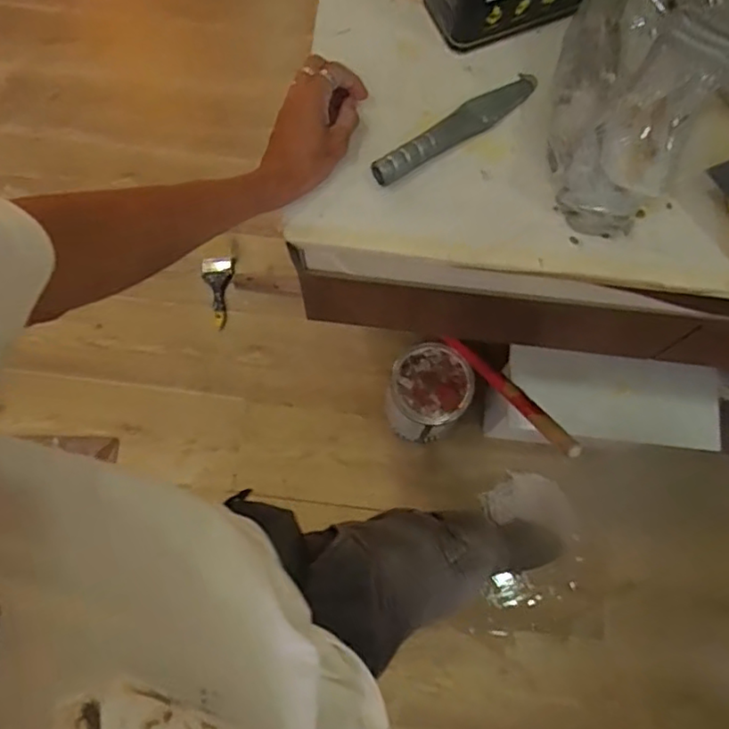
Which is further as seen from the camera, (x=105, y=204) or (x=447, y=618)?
(x=447, y=618)

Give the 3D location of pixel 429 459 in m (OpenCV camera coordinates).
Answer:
(0.141, 0.206, 1.346)

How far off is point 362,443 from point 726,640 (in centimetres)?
93.5

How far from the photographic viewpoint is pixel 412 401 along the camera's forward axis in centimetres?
118.6

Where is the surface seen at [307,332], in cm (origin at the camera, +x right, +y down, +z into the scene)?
(-13.0, -7.3, 141.9)

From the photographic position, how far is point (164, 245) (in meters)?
0.476

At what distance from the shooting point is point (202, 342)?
1.426m

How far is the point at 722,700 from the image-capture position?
4.267 feet

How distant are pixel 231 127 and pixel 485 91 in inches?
48.63

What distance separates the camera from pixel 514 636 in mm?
1266

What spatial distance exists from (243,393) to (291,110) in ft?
2.950

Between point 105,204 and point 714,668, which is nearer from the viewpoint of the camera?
point 105,204

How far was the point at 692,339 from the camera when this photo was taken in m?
0.734

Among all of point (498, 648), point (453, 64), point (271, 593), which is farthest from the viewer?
point (498, 648)

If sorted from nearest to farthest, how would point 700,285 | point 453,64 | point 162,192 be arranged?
1. point 162,192
2. point 700,285
3. point 453,64

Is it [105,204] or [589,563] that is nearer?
[105,204]

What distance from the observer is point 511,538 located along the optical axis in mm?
1282

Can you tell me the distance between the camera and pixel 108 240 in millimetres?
435

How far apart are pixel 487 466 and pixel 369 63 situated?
2.986 feet

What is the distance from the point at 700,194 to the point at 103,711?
25.78 inches

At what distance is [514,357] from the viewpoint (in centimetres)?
103.0

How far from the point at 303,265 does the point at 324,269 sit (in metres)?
0.024

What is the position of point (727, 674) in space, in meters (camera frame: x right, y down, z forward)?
(0.786, 0.670, 1.340)
